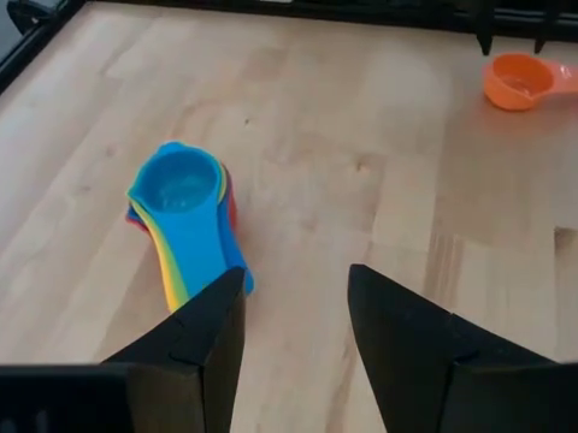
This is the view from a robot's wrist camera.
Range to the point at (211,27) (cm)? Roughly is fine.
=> 51 cm
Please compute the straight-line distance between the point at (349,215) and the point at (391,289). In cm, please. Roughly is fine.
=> 26 cm
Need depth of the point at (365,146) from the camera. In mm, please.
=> 390 mm
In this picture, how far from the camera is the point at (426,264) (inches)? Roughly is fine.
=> 13 in
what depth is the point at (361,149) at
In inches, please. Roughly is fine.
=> 15 in
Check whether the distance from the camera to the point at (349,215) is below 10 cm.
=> no
